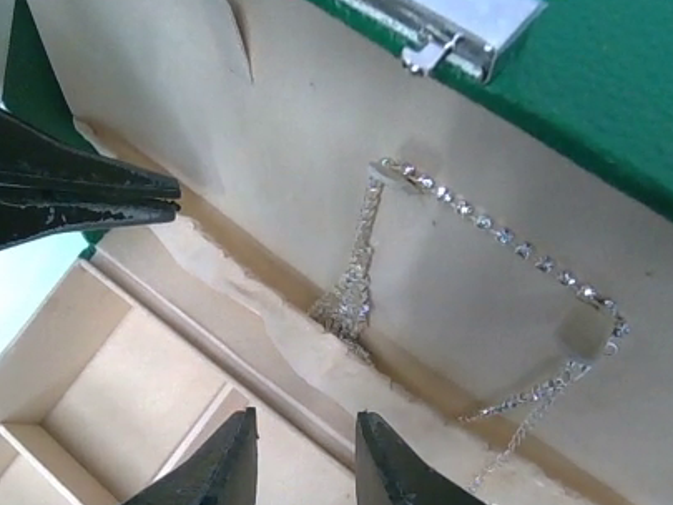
**Question:** I need to know whether the jewelry @ (344, 306) is less than 14 mm from the hand's fingertips. Reply YES or NO.
**Answer:** NO

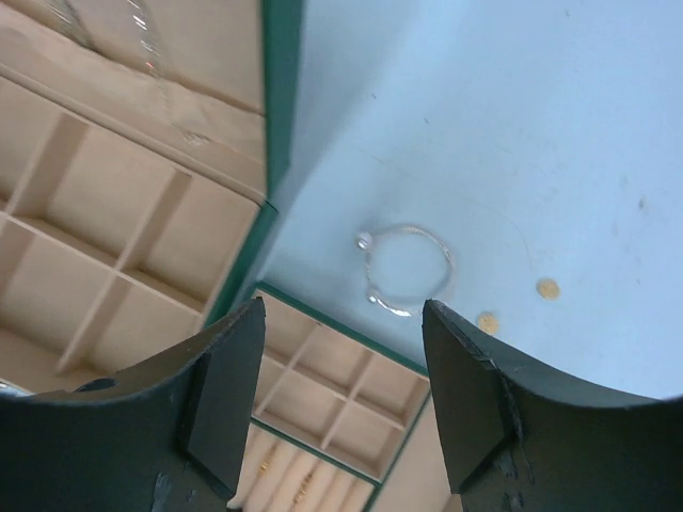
**Question:** I need to know whether the jewelry @ (368, 240) is less than 70 mm from the hand's fingertips. Reply YES or NO.
**Answer:** NO

